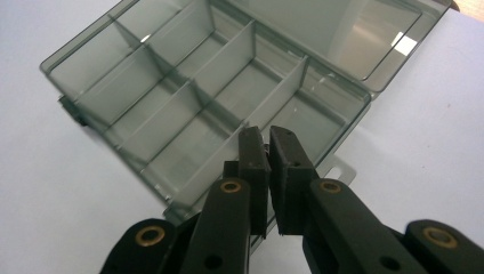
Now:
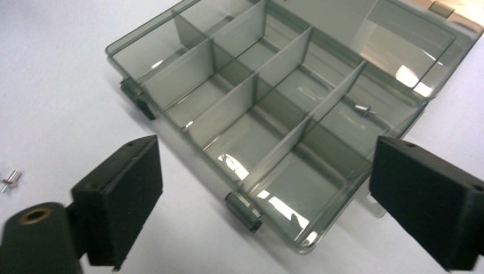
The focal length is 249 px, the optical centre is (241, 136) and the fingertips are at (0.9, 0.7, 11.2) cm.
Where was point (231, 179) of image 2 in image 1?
[163, 198]
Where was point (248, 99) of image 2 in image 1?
[194, 104]
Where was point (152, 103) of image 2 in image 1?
[93, 118]
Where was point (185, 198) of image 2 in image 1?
[136, 211]
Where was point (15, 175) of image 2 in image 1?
out of view
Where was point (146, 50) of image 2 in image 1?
[95, 57]
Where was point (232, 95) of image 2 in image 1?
[168, 105]
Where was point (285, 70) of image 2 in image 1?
[233, 69]
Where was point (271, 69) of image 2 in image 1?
[209, 73]
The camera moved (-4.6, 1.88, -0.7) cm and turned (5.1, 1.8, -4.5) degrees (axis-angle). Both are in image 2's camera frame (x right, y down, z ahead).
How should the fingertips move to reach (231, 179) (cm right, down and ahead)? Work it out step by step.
Match in image 1: (163, 198)
Lens distortion: small
With the camera's turn undone = (163, 198) rotated by (-5.1, -1.8, 4.5) degrees = (146, 216)
Disparity in x = 146 - 231 = -85 px
Pixels from centre = 146 - 241 = -95 px
Depth = (focal length · move right - pixels from centre · move ahead) / disparity = (249 · (-4.6) - (-95) · (-0.7)) / (-85) = (-1145.4 - 66.5) / (-85) = -1211.9 / (-85) = 14.3 cm
Right of the camera = (x - centre x) · depth / focal length = (231 - 241) · 14.3 / 249 = -0.6 cm
Down from the camera = (y - centre y) · depth / focal length = (179 - 136) · 14.3 / 249 = 2.5 cm
From the fingertips = (right, down, depth) - fingertips = (-0.6, 2.5, 14.3) - (0.9, 0.7, 11.2) = (-1.5, 1.8, 3.1) cm
Between the fingers? no
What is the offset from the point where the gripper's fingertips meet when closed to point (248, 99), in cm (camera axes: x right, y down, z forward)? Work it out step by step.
Match in image 1: (194, 104)
Lens distortion: small
With the camera's turn undone = (194, 104) rotated by (-5.1, -1.8, 4.5) degrees = (188, 122)
Disparity in x = 188 - 248 = -60 px
Pixels from centre = 188 - 241 = -53 px
Depth = (focal length · move right - pixels from centre · move ahead) / disparity = (249 · (-4.6) - (-53) · (-0.7)) / (-60) = (-1145.4 - 37.1) / (-60) = -1182.5 / (-60) = 19.7 cm
Right of the camera = (x - centre x) · depth / focal length = (248 - 241) · 19.7 / 249 = 0.6 cm
Down from the camera = (y - centre y) · depth / focal length = (99 - 136) · 19.7 / 249 = -2.9 cm
From the fingertips = (right, down, depth) - fingertips = (0.6, -2.9, 19.7) - (0.9, 0.7, 11.2) = (-0.3, -3.6, 8.5) cm
Between the fingers? no
